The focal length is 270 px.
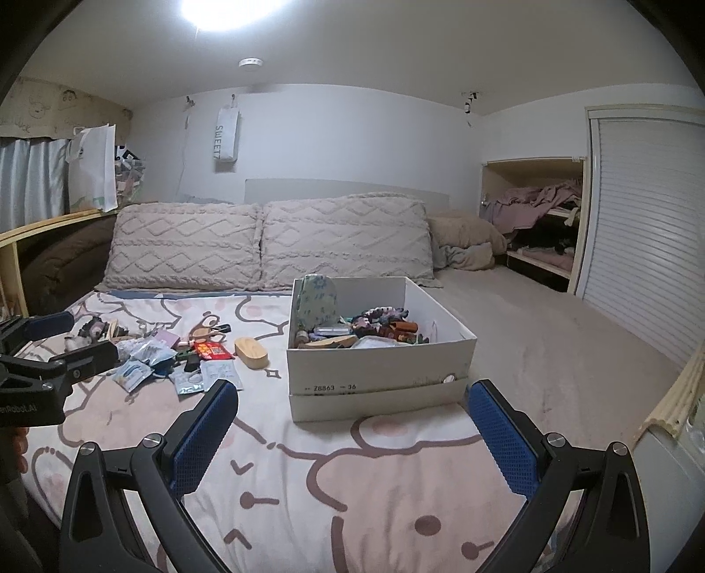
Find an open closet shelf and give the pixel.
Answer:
(538,225)

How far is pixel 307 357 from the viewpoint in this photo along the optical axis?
0.321 m

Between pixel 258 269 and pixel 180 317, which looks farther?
pixel 258 269

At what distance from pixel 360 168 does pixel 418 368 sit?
51.60 inches

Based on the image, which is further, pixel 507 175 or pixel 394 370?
pixel 507 175

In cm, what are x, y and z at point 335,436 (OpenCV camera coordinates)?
(-2.5, 17.2, 32.3)

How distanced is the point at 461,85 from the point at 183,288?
5.181 feet

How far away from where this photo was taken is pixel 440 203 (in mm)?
1511

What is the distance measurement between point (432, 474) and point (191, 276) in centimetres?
91.8

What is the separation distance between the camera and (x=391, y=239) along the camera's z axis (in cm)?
103.6

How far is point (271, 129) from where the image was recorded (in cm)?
119.5

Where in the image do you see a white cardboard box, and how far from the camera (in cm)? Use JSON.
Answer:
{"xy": [379, 366], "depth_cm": 34.2}

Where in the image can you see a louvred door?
(648, 238)

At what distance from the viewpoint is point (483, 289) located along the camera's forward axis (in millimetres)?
988

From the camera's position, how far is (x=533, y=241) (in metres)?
1.239

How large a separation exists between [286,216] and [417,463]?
969 mm

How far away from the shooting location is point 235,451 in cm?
27.4

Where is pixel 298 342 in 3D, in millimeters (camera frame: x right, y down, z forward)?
(-100, 68, 475)

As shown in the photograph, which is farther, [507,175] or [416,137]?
[507,175]

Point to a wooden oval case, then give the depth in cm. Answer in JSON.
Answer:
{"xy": [251, 351], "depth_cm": 46.9}

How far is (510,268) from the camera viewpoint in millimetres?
1318
